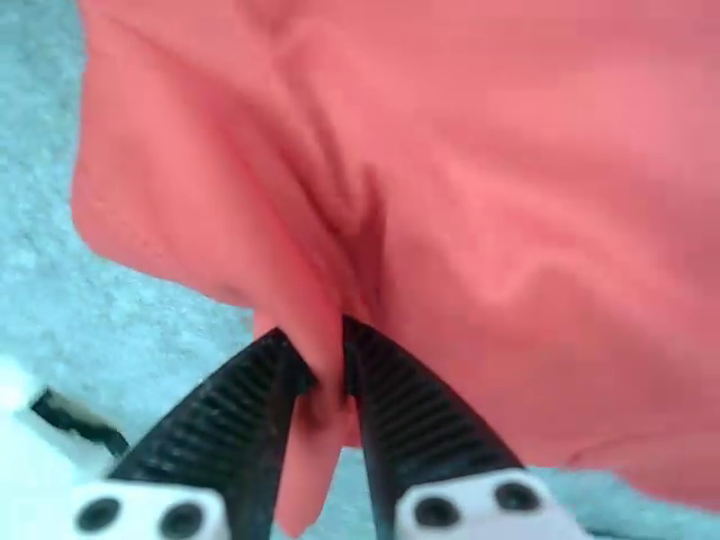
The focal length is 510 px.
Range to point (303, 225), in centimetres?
13.9 cm

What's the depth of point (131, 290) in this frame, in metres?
0.179 m

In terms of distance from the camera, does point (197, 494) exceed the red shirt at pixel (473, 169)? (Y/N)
N

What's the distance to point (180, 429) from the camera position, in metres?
0.092 m

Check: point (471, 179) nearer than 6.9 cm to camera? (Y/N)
N

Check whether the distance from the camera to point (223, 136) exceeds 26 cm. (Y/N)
N

